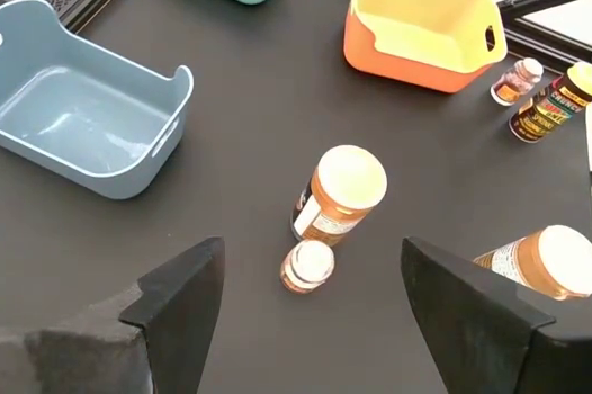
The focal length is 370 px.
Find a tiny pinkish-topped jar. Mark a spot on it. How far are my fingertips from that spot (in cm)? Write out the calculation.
Where the fingertips would meet: at (312, 259), depth ≈ 11.0 cm
Tiny pinkish-topped jar: at (523, 79), depth ≈ 49.5 cm
Ahead = object depth - fingertip depth = 49.5 - 11.0 = 38.5 cm
Right of the fingertips ≈ 32.6 cm
Down from the fingertips ≈ -17.8 cm
Straight-line distance = √(ahead² + right² + down²) = √(38.5² + 32.6² + (-17.8)²) = 53.5 cm
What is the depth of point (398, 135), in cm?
47.0
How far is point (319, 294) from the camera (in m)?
0.36
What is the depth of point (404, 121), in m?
0.48
